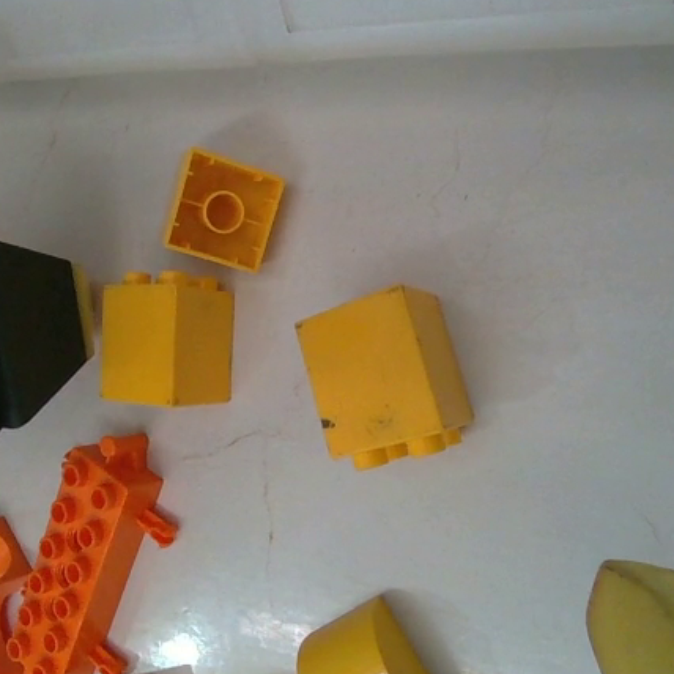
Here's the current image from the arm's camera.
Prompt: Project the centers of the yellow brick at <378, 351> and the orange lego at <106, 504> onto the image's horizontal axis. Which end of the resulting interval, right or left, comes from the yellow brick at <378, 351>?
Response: Right

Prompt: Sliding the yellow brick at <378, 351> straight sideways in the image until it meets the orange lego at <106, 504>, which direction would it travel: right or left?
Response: Left

